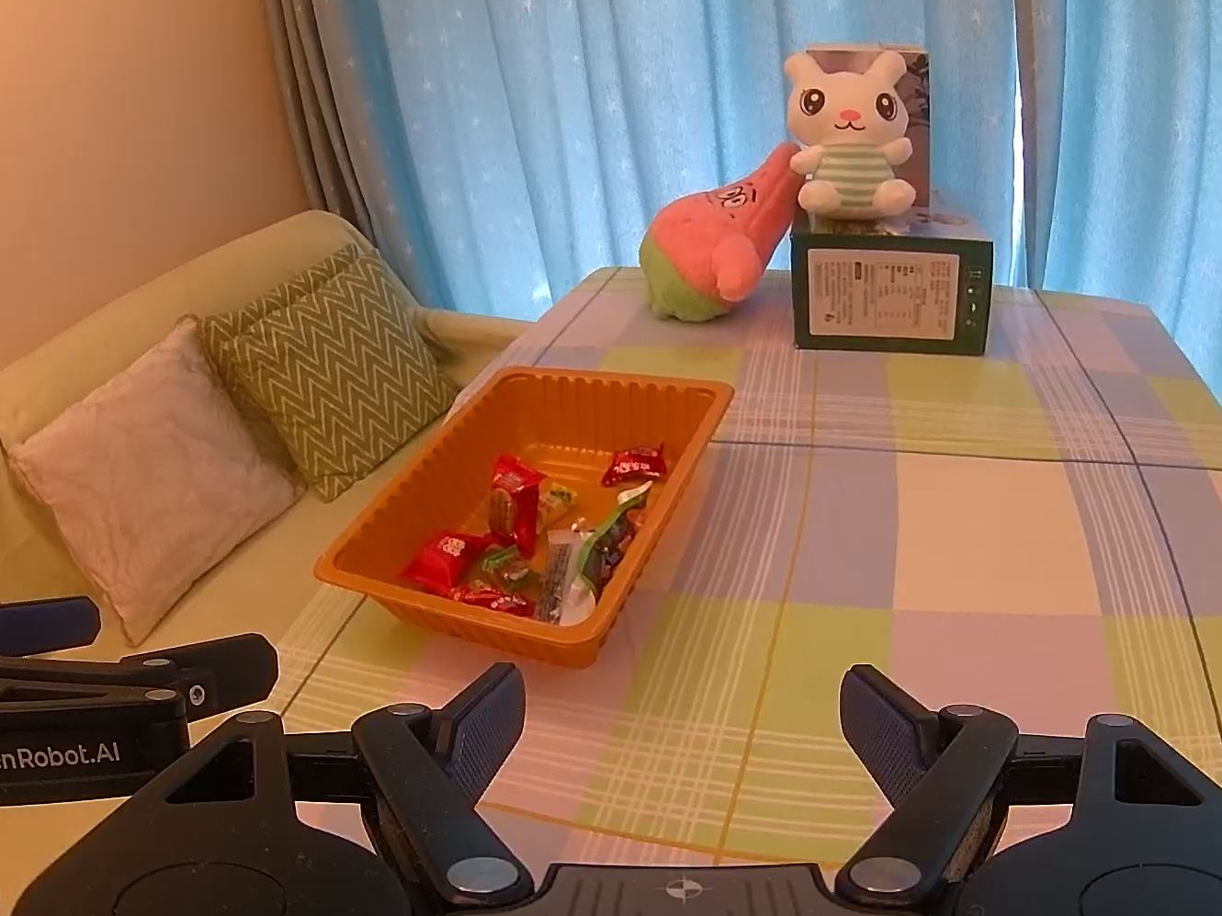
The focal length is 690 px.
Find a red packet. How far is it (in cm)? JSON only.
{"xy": [513, 480], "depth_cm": 48.7}
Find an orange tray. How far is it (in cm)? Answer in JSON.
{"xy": [564, 422], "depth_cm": 58.9}
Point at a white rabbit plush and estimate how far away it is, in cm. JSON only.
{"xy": [850, 119], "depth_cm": 57.9}
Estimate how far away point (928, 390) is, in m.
0.622
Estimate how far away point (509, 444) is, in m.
0.587
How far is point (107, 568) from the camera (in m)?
0.859
